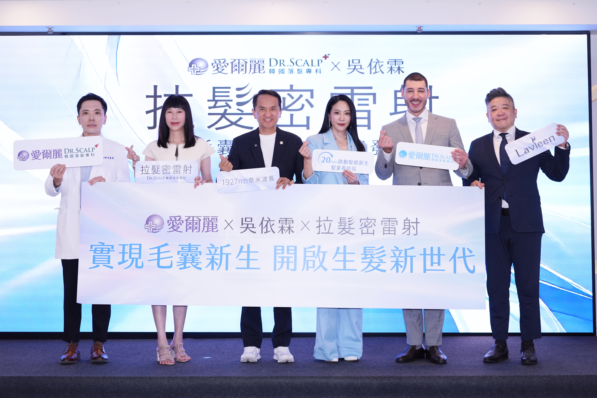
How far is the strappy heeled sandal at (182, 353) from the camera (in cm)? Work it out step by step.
Opposite edges: (178, 343), (183, 362)
True size across the view: about 12.5 cm
Size in pixels = sqrt((183 - 178)^2 + (362 - 343)^2) = 20 px
Focal length: about 1080 px
Distance from the camera = focal length * true size / size in pixels = 1080 * 12.5 / 20 = 675.0 cm
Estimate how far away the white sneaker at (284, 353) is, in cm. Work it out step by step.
Opposite edges: (273, 358), (293, 358)
True size across the view: about 13.1 cm
Size in pixels = 293 - 273 = 20 px
Distance from the camera = focal length * true size / size in pixels = 1080 * 13.1 / 20 = 707.4 cm
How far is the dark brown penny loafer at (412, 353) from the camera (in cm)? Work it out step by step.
Opposite edges: (395, 358), (425, 350)
True size across the view: about 18.8 cm
Size in pixels = sqrt((425 - 395)^2 + (358 - 350)^2) = 31 px
Distance from the camera = focal length * true size / size in pixels = 1080 * 18.8 / 31 = 655.0 cm
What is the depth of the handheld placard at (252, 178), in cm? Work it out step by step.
Opposite edges: (216, 182), (279, 177)
True size across the view: about 38.3 cm
Size in pixels = sqrt((279 - 216)^2 + (182 - 177)^2) = 63 px
Distance from the camera = focal length * true size / size in pixels = 1080 * 38.3 / 63 = 656.6 cm
